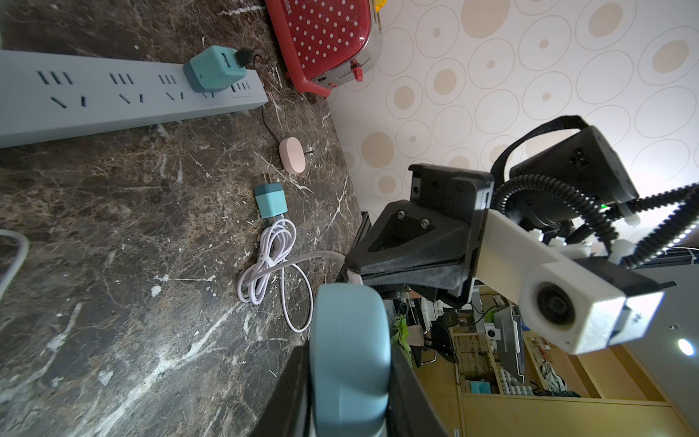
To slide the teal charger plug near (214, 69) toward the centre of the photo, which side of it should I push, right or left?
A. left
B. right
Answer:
A
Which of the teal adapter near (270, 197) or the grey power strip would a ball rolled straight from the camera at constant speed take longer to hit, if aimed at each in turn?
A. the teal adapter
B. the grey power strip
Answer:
A
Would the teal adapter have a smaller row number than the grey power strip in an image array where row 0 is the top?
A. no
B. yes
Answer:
A
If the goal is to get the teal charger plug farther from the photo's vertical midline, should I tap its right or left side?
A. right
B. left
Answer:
A
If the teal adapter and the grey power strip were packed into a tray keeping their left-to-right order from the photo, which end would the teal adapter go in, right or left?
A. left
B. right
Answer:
B
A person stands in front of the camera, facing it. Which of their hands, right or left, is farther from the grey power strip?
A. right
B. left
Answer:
B
